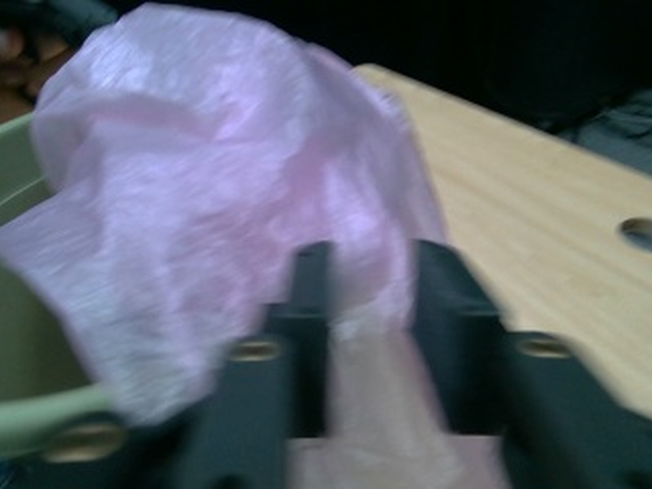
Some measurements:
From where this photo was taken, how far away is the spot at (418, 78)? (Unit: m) That's 1.715 meters.
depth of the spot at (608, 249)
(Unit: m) About 0.383 meters.
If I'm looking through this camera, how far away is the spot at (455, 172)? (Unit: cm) Close to 50.0 centimeters.
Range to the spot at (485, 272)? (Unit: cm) 38.0 centimeters.
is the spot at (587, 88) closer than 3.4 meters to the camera yes
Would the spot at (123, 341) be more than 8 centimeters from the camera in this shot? yes
